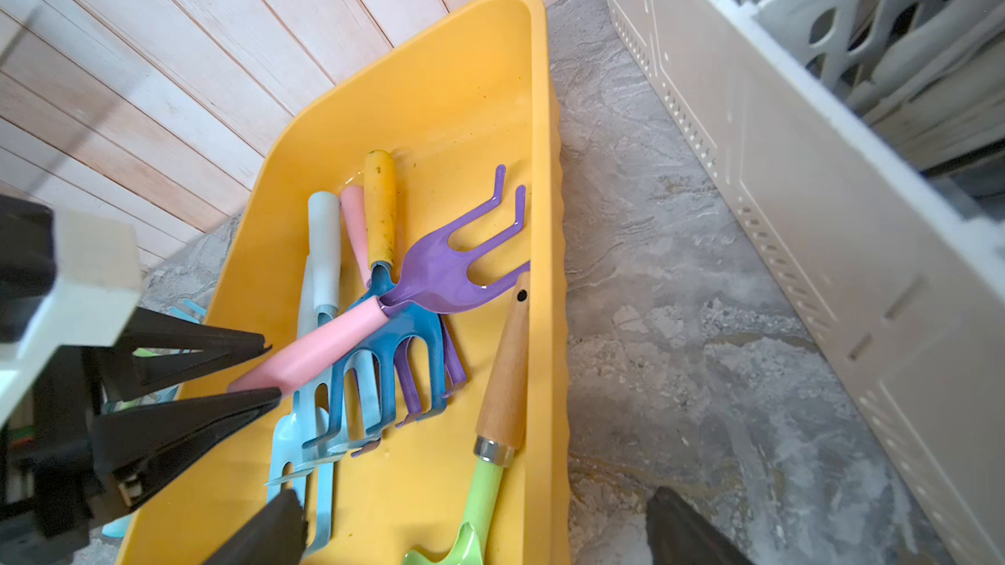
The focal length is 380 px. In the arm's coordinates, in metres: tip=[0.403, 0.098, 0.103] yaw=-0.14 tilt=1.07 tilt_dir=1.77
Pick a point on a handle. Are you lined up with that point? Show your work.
Handle: pixel (302, 360)
Spot straight below the gripper: (591, 517)
Offset right in the picture ≈ -0.138 m
Offset up in the picture ≈ 0.074 m
Picture right, in the arm's axes = (cos(yaw), sin(yaw)) = (cos(-0.14), sin(-0.14)) = (0.990, -0.140)
Picture up, in the arm's axes = (-sin(yaw), cos(yaw)) = (0.140, 0.990)
Move = offset right × picture right + offset up × picture up = -0.138 × (0.990, -0.140) + 0.074 × (0.140, 0.990) = (-0.126, 0.093) m
Goal = tip + move = (0.403, 0.098) + (-0.126, 0.093) = (0.277, 0.191) m
Distance to move = √((-0.126)² + 0.093²) = 0.157 m
Lined up (within 0.02 m)? 0.157 ≥ 0.02, so no
